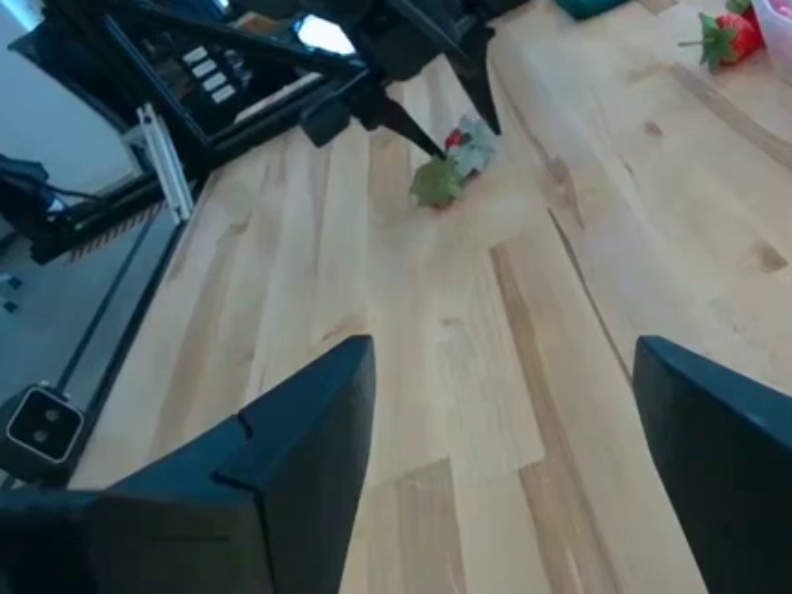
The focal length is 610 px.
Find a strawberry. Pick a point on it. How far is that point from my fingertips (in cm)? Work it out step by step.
Where the fingertips would meet: pixel (525, 363), depth ≈ 10.9 cm
Strawberry: pixel (731, 37), depth ≈ 39.3 cm
Forward = object depth - fingertip depth = 39.3 - 10.9 = 28.4 cm
Right of the fingertips ≈ 16.3 cm
Down from the fingertips ≈ -16.5 cm
Total distance = √(forward² + right² + down²) = √(28.4² + 16.3² + (-16.5)²) = 36.7 cm
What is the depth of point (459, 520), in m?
0.248
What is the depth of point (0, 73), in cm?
313.1
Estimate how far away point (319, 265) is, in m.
0.459
